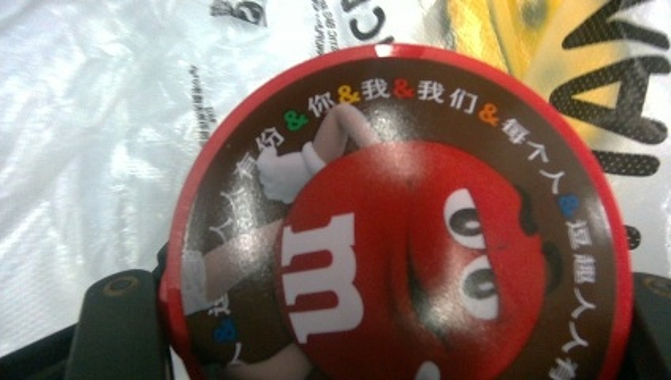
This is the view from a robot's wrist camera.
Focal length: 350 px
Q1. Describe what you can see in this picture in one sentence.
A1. A round, red-rimmed M&M's item with a red cartoon character and Chinese writing sits between dark gripper fingers, with printed plastic packaging behind it.

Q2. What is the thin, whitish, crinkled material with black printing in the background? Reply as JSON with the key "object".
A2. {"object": "plastic packaging"}

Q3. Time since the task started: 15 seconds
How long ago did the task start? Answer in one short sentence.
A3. The task started 15 seconds ago.

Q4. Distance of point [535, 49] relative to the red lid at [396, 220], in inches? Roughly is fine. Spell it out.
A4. Four inches

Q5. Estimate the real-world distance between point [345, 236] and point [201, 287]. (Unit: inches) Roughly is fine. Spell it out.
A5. One inch

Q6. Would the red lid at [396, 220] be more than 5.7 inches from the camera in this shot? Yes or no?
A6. No

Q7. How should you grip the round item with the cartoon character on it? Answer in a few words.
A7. Gently, by its rim

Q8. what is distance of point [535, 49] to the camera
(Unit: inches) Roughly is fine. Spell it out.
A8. Four inches

